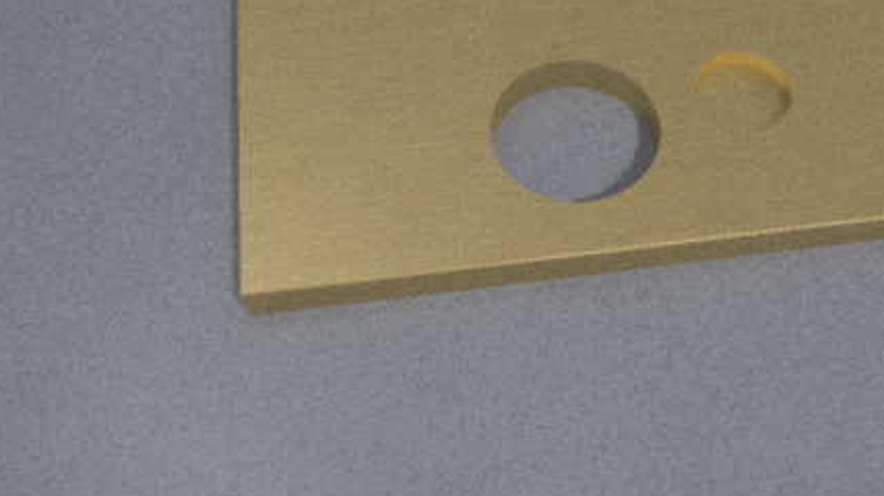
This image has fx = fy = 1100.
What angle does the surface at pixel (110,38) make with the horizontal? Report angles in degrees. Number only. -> 0
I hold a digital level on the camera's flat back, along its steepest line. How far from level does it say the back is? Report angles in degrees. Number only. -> 28
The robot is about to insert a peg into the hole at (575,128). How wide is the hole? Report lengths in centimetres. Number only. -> 5
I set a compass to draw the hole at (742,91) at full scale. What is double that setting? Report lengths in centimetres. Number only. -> 3
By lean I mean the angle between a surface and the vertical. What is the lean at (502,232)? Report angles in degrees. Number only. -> 90
